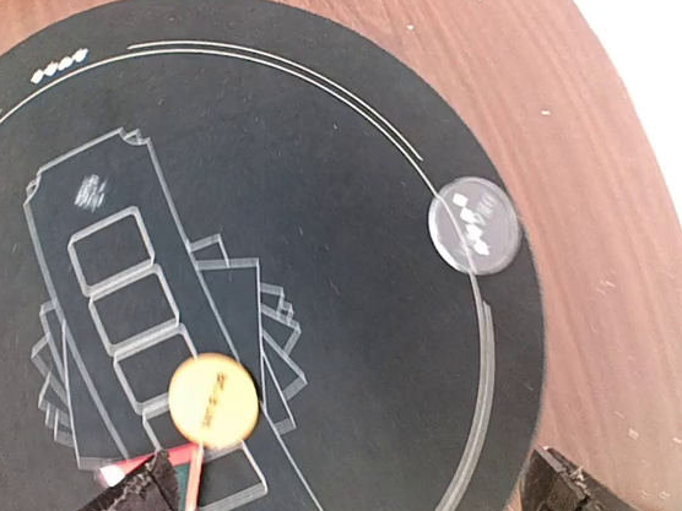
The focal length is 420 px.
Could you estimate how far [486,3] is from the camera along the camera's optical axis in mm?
286

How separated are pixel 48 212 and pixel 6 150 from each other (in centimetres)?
5.7

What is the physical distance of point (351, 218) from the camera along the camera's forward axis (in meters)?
0.237

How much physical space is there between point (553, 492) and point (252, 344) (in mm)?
171

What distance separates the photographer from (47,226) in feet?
0.651

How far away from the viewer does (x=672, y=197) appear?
0.311 metres

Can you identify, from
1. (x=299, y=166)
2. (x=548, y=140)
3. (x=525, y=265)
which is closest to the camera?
(x=299, y=166)

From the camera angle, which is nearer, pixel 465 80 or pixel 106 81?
pixel 106 81

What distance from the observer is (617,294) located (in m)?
0.279

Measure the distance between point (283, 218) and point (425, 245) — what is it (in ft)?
0.276

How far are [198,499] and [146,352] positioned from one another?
0.294ft

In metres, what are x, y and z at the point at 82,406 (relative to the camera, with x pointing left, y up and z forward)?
(0.145, -0.084, 0.192)

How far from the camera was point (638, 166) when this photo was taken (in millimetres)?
303

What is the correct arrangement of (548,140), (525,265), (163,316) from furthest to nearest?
(548,140) → (525,265) → (163,316)

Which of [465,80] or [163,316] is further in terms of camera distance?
[465,80]

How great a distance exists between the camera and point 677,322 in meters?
0.295

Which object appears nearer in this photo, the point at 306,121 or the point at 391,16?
the point at 306,121

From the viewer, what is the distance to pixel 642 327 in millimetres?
283

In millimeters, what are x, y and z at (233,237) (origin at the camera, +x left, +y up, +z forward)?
(58, 10, 222)

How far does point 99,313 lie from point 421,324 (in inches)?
7.21

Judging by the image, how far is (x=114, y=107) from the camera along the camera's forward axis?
0.703 feet

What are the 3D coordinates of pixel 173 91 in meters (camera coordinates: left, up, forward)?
(0.101, 0.099, 0.223)

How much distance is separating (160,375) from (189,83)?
170mm
